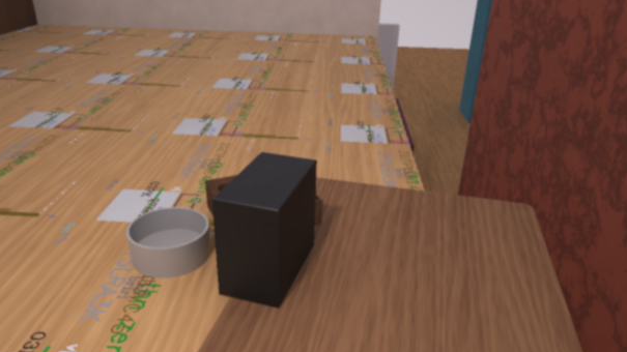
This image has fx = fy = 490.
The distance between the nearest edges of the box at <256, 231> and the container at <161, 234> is 3.2 cm.
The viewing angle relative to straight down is 64 degrees.
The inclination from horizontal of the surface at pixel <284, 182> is 0 degrees.
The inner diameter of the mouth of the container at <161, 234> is 6.9 cm.
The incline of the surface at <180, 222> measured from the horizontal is 89 degrees.
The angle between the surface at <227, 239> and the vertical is 0 degrees.
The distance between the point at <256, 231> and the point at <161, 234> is 15.3 cm.
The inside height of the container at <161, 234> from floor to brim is 2.4 cm.
